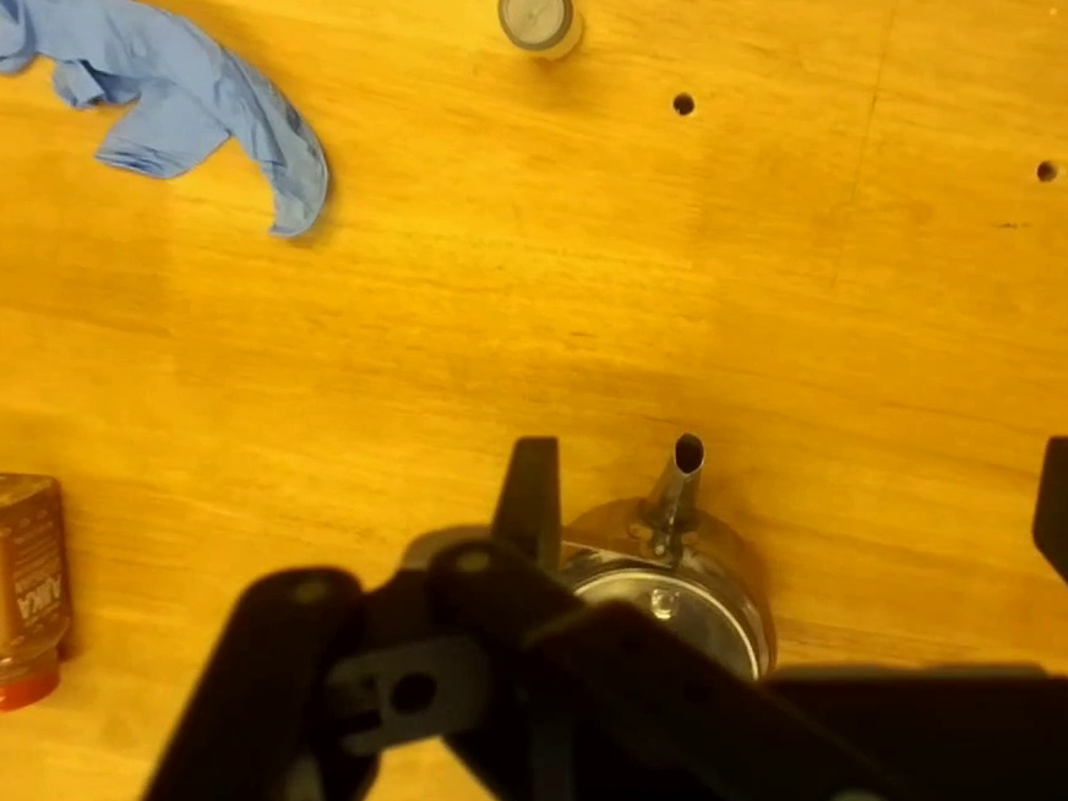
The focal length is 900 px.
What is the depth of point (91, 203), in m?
0.415
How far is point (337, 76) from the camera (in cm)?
39.7
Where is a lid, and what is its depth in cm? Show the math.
Location: (535, 0)
Opposite edges: (499, 10), (572, 10)
Size in pixels = 572 - 499 = 73 px
Actual size: about 2.8 cm
Distance = focal length * actual size / size in pixels = 900 * 2.8 / 73 = 34.5 cm
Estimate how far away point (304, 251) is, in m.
0.414
